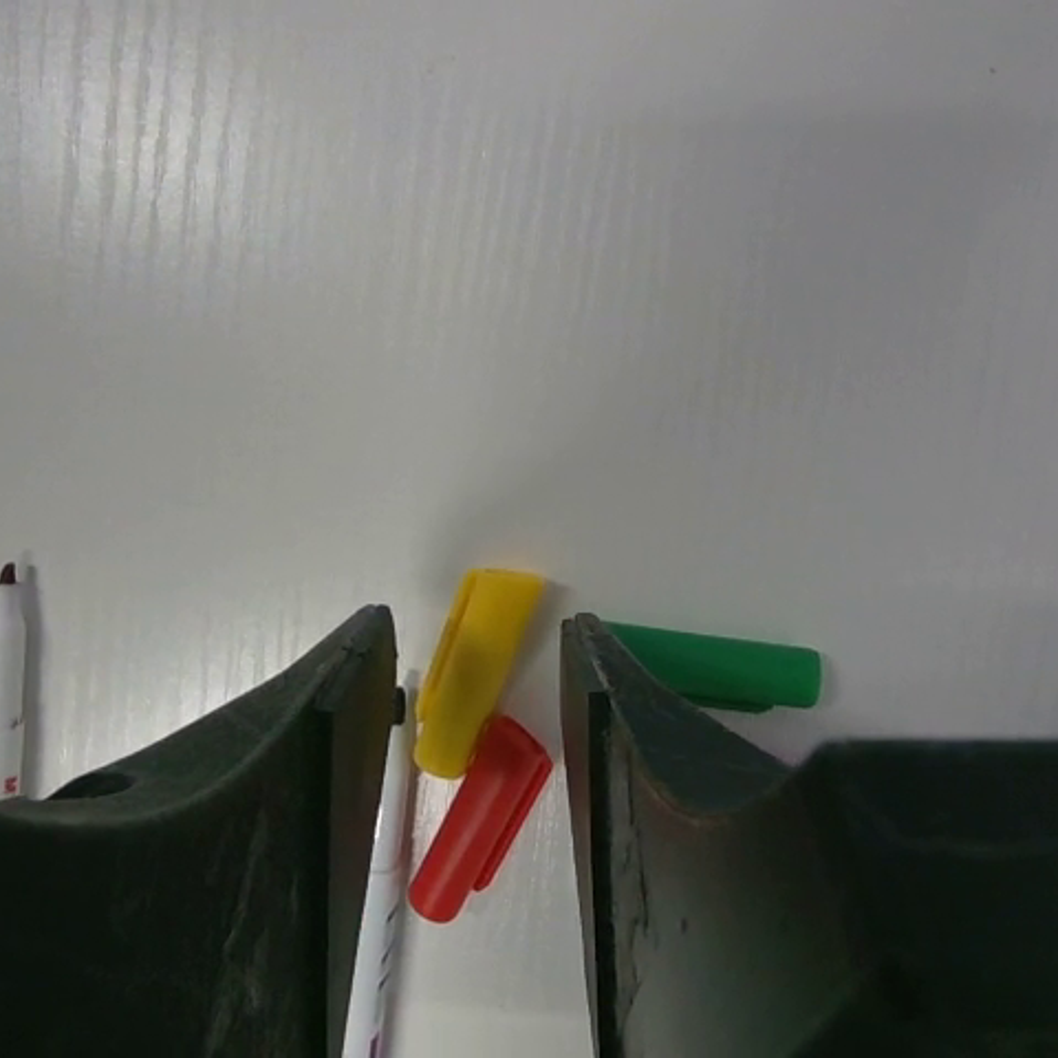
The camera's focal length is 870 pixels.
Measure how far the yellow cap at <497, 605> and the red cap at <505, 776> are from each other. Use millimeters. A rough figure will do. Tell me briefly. 33 mm
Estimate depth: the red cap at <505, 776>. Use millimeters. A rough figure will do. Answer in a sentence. It's about 162 mm away.
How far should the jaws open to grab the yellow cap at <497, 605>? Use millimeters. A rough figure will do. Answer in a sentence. My estimate is 14 mm.
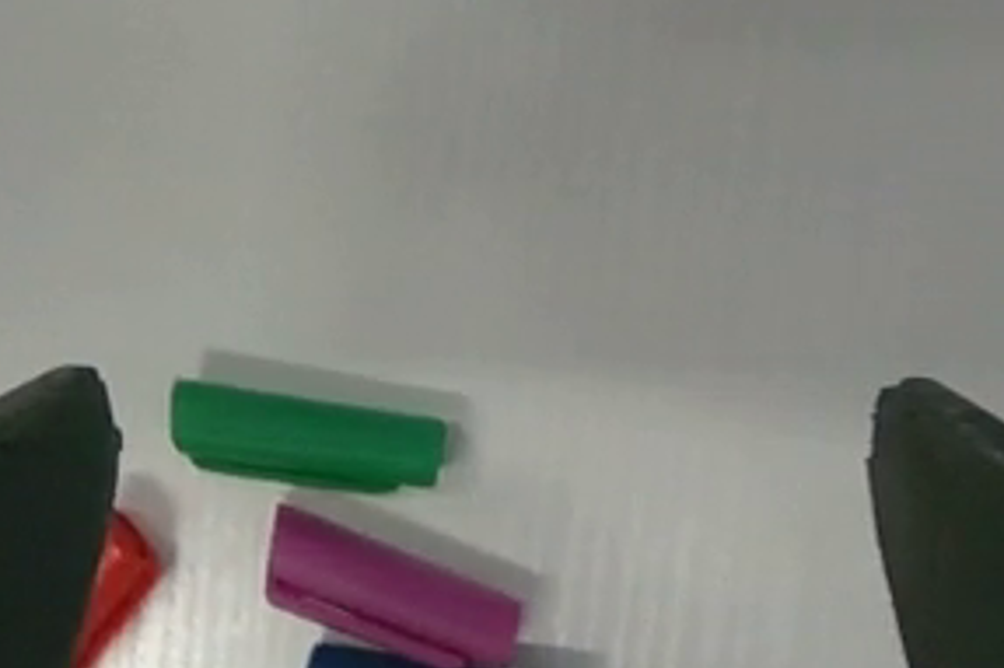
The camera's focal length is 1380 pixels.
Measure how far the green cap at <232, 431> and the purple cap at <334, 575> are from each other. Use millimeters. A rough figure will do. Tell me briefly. 27 mm
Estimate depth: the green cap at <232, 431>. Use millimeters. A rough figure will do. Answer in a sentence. It's about 208 mm away.
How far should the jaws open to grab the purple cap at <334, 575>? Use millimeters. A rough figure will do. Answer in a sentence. My estimate is 14 mm.
